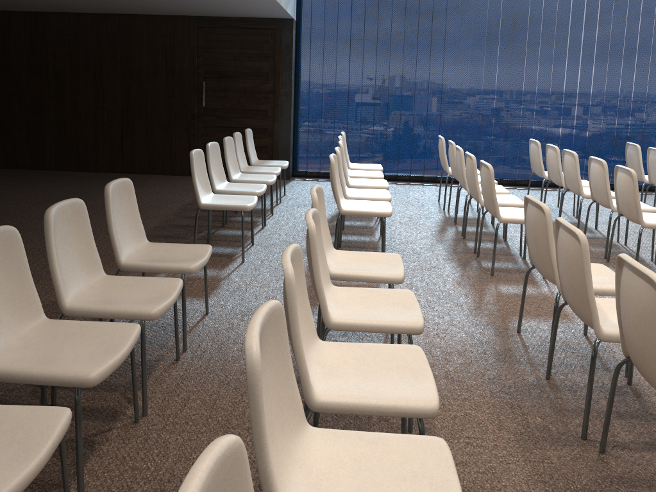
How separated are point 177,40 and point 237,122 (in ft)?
5.04

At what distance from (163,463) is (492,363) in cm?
178

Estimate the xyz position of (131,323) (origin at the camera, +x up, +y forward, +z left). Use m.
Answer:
(-0.32, 2.41, 0.81)

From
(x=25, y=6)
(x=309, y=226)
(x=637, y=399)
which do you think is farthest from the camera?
(x=25, y=6)

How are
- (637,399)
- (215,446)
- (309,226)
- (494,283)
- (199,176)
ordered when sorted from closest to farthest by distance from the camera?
(215,446) → (309,226) → (637,399) → (494,283) → (199,176)

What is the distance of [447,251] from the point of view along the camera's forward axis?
526 centimetres

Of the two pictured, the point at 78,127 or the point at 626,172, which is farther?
the point at 78,127

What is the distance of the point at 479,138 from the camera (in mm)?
8545

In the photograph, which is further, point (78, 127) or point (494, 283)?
point (78, 127)

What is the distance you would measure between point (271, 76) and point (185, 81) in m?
1.32

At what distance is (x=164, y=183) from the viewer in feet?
26.5

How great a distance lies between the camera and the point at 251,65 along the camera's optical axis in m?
8.25

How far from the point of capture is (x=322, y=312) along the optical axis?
8.20 feet

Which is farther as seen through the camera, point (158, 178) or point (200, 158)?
point (158, 178)

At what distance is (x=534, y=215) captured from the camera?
3.09m

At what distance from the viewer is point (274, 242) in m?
5.34

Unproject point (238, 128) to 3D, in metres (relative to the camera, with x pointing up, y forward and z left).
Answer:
(1.81, 8.55, 1.38)

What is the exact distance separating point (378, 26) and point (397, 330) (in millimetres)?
6774

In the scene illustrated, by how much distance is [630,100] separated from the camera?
27.3ft

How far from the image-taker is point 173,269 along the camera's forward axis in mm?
3137

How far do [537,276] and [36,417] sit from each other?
152 inches

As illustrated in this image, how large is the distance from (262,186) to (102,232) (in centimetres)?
160

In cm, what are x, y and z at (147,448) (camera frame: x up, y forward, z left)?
(-81, 243, 73)
